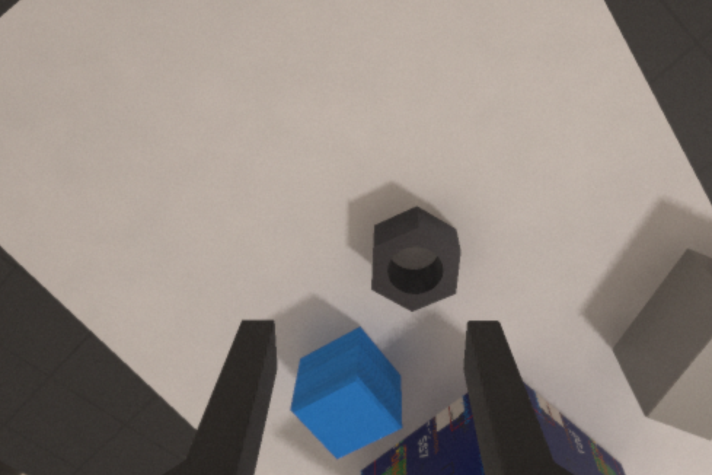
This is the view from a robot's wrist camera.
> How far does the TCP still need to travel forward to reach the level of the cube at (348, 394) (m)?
about 0.091 m
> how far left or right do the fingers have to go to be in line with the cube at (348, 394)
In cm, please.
left: 1.1 cm
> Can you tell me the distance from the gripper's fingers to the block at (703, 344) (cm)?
about 17.0 cm
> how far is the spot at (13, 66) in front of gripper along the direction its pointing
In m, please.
about 0.128 m
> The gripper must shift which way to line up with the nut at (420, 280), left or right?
right
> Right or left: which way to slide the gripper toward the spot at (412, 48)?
right
